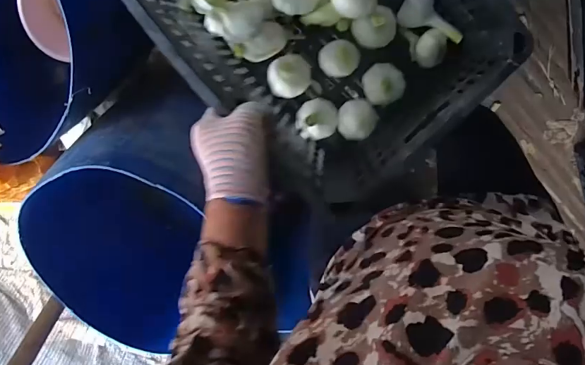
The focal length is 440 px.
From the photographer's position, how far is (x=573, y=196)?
50.49 inches

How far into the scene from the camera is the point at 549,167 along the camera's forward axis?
48.77 inches

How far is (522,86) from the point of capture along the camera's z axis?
1127 millimetres

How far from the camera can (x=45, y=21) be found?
1.093 meters

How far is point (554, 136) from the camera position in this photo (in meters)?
1.182

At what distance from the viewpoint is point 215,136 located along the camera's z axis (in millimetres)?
433

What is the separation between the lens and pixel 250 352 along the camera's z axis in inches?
14.79

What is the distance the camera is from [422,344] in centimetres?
25.2

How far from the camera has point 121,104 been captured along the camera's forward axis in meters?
1.210
